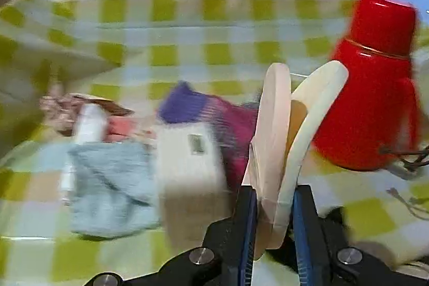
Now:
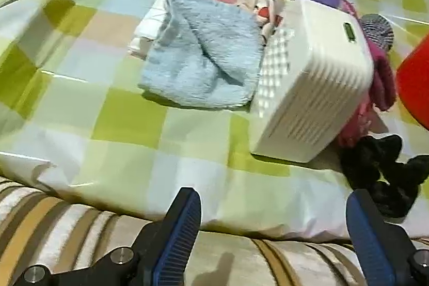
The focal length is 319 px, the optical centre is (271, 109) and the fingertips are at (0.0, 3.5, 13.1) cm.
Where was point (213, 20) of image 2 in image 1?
[109, 161]
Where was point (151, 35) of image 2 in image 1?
[69, 188]
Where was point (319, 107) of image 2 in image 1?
[194, 214]
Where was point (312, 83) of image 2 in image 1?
[174, 202]
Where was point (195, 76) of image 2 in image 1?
[109, 213]
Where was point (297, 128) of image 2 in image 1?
[190, 233]
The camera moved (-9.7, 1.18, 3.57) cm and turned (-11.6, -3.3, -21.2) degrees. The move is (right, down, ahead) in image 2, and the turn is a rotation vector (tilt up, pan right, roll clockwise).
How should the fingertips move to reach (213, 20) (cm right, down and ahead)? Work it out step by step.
In image 1: (109, 161)
Lens distortion: too large to triangulate
Depth ≈ 27.3 cm
Right of the camera ≈ -5.2 cm
Down from the camera ≈ -8.0 cm
From the fingertips = (right, down, depth) - fingertips = (-5.2, -8.0, 27.3) - (0.0, 3.5, 13.1) = (-5.2, -11.5, 14.2) cm
Would closing now pinch that exact spot? no
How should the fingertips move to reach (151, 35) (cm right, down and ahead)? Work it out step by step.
In image 1: (69, 188)
Lens distortion: too large to triangulate
Depth ≈ 27.1 cm
Right of the camera ≈ -11.0 cm
Down from the camera ≈ -6.8 cm
From the fingertips = (right, down, depth) - fingertips = (-11.0, -6.8, 27.1) - (0.0, 3.5, 13.1) = (-11.0, -10.3, 14.0) cm
Would closing now pinch that exact spot? no
